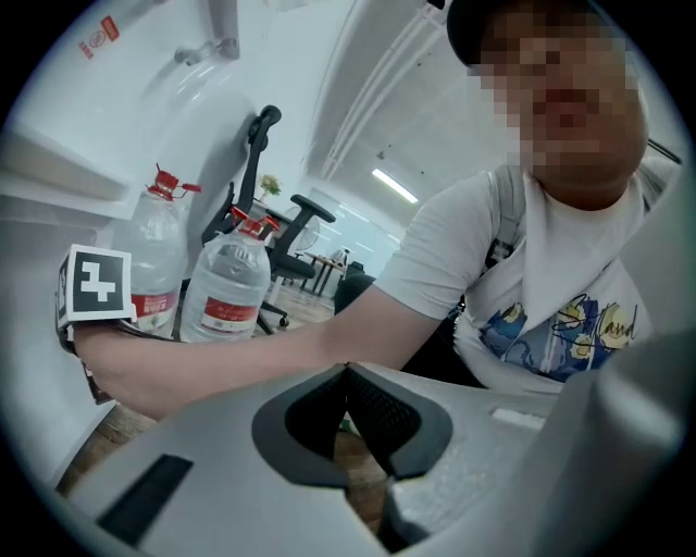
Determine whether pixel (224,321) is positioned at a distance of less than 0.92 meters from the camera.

yes

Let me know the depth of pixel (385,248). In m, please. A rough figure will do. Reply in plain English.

The z-distance from the camera to pixel (385,248) is 5.0 meters.

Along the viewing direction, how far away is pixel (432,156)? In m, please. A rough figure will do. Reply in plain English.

Looking through the camera, pixel (432,156) is about 3.2 meters away.

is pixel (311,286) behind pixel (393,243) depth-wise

no

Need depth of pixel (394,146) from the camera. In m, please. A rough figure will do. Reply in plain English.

Relative to the camera, pixel (394,146) sits at a depth of 3.4 meters.

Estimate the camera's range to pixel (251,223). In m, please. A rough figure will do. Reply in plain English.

The z-distance from the camera to pixel (251,223) is 0.5 meters.

